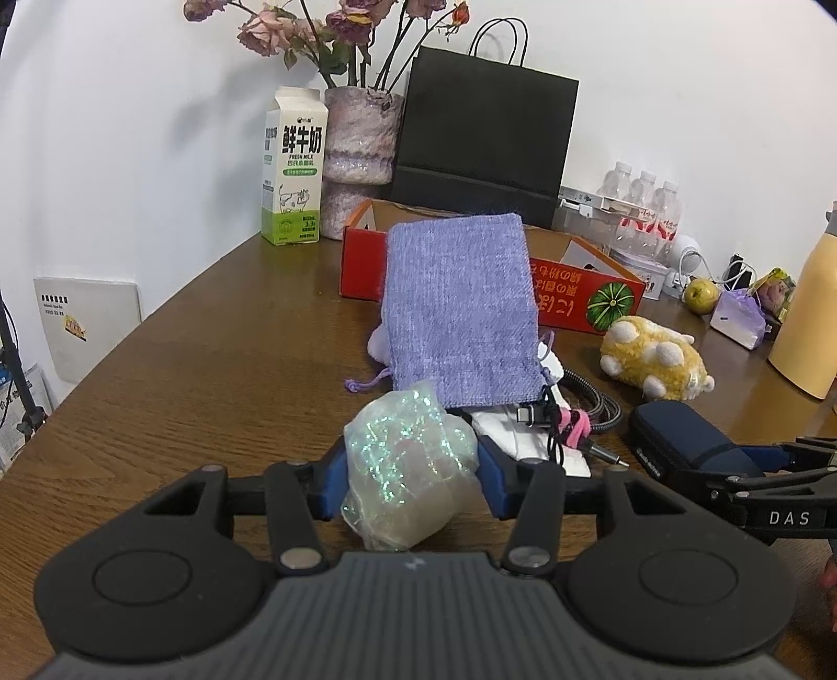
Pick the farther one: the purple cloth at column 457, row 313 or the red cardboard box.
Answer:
the red cardboard box
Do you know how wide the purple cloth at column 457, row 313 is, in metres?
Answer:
approximately 0.096 meters
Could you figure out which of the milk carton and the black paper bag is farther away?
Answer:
the black paper bag
